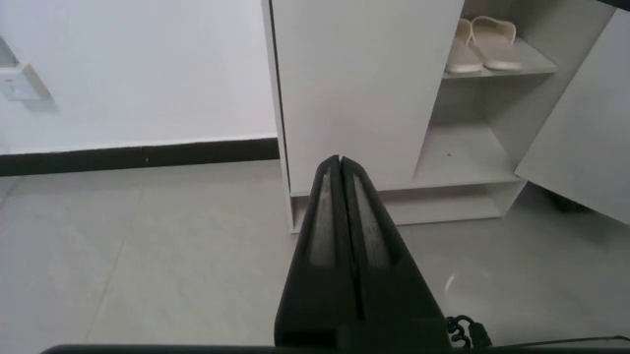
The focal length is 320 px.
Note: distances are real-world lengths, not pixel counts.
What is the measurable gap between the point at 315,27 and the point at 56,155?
67.9 cm

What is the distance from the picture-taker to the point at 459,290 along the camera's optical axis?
0.551 metres

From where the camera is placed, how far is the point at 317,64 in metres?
0.376

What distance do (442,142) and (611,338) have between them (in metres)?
0.404

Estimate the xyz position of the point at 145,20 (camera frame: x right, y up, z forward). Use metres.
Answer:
(-0.282, 0.275, 0.542)

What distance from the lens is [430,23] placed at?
356mm

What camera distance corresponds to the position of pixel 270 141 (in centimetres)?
72.5

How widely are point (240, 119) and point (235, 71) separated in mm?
107

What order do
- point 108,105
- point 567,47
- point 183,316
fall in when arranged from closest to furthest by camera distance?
point 567,47
point 183,316
point 108,105

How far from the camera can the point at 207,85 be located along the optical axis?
2.059ft

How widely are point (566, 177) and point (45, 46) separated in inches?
35.48

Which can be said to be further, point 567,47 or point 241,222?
point 241,222

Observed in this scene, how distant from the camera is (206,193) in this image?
695 millimetres

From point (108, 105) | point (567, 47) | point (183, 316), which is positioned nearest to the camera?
point (567, 47)

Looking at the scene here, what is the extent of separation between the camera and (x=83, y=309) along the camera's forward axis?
53.4cm

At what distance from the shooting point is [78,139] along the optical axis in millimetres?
688

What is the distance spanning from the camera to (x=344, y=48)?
1.204 ft

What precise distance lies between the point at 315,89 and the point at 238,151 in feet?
1.255

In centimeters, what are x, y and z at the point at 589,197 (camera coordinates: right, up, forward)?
(44.3, -2.3, 50.9)

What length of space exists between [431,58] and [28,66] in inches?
26.80

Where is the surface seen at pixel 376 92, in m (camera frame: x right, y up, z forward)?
(0.082, 0.114, 0.412)

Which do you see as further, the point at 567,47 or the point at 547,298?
the point at 547,298
